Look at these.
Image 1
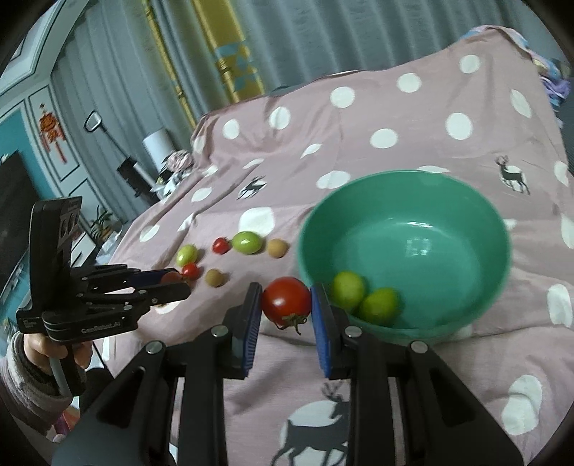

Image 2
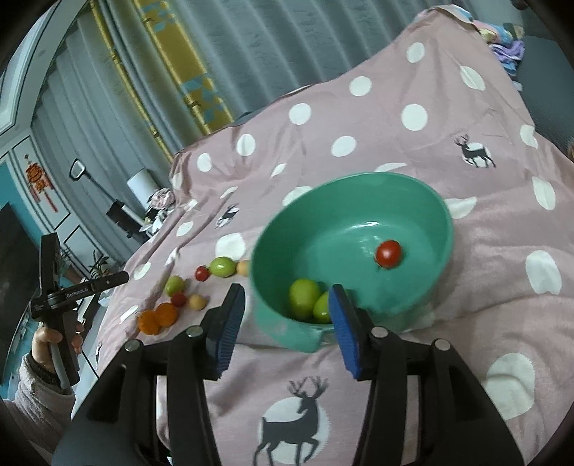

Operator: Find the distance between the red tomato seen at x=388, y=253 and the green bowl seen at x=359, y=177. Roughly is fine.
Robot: 0.11 meters
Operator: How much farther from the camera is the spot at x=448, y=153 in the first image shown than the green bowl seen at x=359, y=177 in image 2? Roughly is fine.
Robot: 0.10 meters
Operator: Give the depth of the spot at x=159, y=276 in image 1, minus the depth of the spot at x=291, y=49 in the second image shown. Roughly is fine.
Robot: -0.56 meters
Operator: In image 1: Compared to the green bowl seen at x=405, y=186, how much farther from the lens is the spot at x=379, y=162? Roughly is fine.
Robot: 0.18 meters
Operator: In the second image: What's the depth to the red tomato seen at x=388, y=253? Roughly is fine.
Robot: 0.22 meters
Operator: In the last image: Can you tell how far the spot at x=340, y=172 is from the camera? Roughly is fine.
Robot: 0.46 meters
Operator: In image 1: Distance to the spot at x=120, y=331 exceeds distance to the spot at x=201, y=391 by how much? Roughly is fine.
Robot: 0.07 meters
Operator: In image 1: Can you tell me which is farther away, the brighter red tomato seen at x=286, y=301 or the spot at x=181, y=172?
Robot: the spot at x=181, y=172
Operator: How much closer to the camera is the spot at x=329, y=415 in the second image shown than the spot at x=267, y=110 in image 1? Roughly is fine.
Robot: 0.47 meters
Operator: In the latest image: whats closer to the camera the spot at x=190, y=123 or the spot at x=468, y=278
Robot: the spot at x=468, y=278
